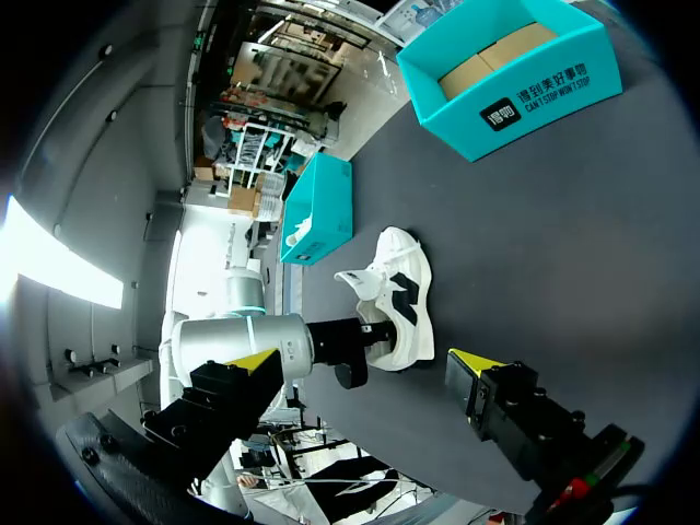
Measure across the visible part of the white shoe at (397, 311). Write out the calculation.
True span ~ 21.5 cm
Opposite edges: (376, 255), (416, 360)
Span in pixels = sqrt((416 - 376)**2 + (360 - 255)**2) = 112 px
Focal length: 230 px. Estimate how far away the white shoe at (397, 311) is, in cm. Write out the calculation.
Depth = focal length * true span / span in pixels = 230 * 21.5 / 112 = 44.2 cm
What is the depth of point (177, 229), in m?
3.67
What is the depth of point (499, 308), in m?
0.31
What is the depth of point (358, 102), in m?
2.66
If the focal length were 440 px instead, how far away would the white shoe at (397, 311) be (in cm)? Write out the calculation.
Depth = focal length * true span / span in pixels = 440 * 21.5 / 112 = 84.5 cm
